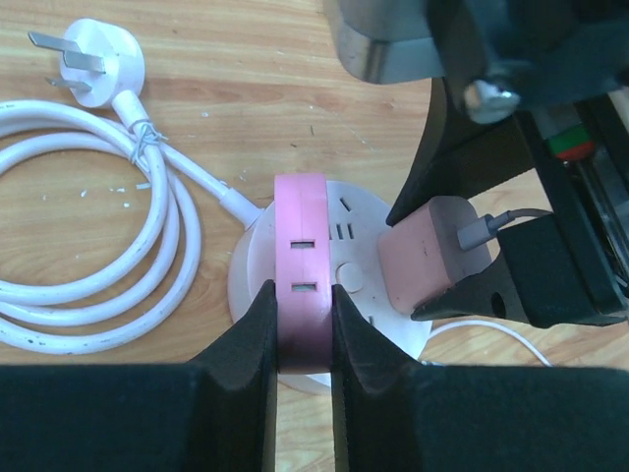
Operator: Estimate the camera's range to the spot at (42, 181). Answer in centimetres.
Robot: 17.9 centimetres
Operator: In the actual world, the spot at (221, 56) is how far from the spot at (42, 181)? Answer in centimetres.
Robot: 12.2 centimetres
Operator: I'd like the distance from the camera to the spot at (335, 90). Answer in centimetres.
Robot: 27.8 centimetres
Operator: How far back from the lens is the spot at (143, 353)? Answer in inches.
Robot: 6.8 inches
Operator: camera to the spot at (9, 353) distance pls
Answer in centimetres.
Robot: 15.3 centimetres
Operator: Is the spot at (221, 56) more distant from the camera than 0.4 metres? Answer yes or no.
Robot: No
